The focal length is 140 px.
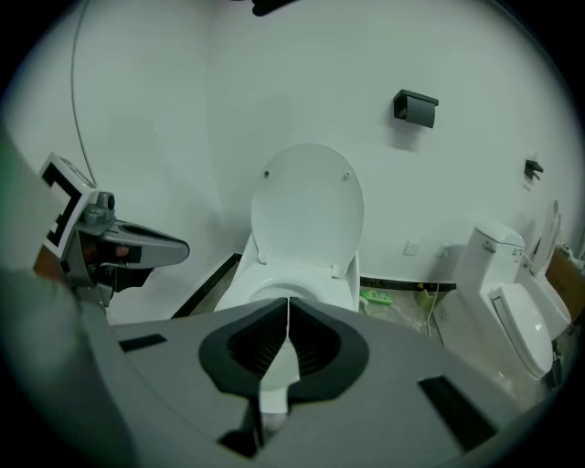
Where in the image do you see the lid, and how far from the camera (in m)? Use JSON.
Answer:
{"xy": [306, 211], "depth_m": 0.434}

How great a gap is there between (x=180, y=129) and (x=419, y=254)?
1577mm

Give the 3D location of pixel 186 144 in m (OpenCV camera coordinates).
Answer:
(-0.612, -0.498, 0.608)

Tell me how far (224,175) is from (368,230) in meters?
0.960

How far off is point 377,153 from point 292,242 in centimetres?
56.6

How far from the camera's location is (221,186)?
87.6cm

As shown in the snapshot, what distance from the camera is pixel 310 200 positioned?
0.421 meters

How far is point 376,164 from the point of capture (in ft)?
1.816

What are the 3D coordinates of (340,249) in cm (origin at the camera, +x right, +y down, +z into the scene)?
(15.3, 5.9, 42.2)

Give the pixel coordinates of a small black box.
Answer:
[416, 108]

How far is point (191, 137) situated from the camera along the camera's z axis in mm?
622

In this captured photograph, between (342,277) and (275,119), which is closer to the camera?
(342,277)

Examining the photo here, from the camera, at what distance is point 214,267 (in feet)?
3.080

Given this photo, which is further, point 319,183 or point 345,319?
point 319,183

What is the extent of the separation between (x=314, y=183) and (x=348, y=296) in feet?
1.139

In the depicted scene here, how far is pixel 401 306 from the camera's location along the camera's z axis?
0.691 m

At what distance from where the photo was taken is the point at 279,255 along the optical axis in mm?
497

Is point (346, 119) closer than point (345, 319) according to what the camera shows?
No

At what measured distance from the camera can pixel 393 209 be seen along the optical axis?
61.7cm
